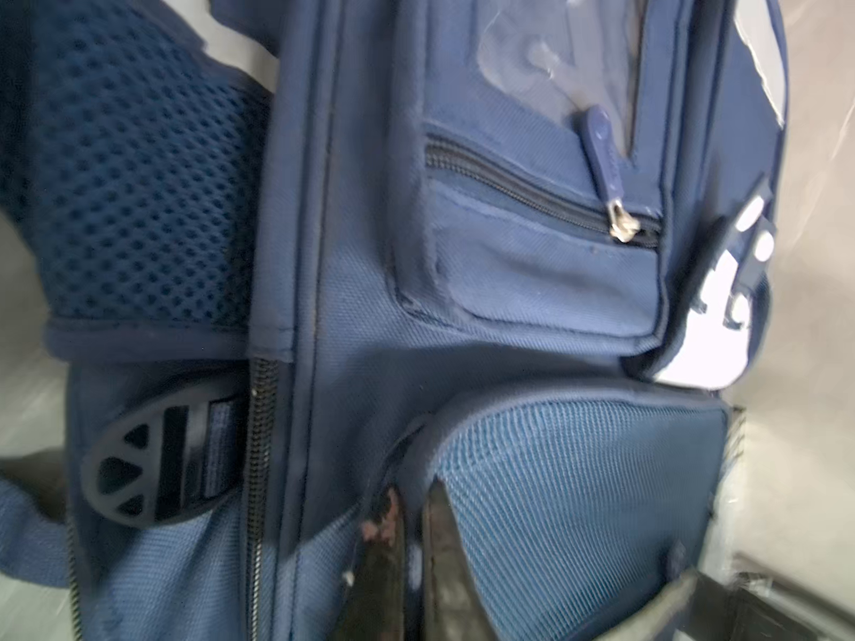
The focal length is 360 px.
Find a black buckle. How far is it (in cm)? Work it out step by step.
Pixel: (161, 468)
Opposite edges: (152, 399), (198, 515)
Size in the image = sqrt((198 - 152)^2 + (515 - 399)^2) = 125 px
True size ≈ 3.4 cm
Distance = focal length * true size / size in the image = 360 * 3.4 / 125 = 9.8 cm
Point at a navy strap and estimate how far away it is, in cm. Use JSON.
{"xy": [7, 526], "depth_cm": 10.3}
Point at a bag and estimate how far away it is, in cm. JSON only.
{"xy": [496, 223], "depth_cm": 10.4}
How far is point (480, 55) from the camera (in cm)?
10.9
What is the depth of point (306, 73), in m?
0.083
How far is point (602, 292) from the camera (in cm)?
13.6
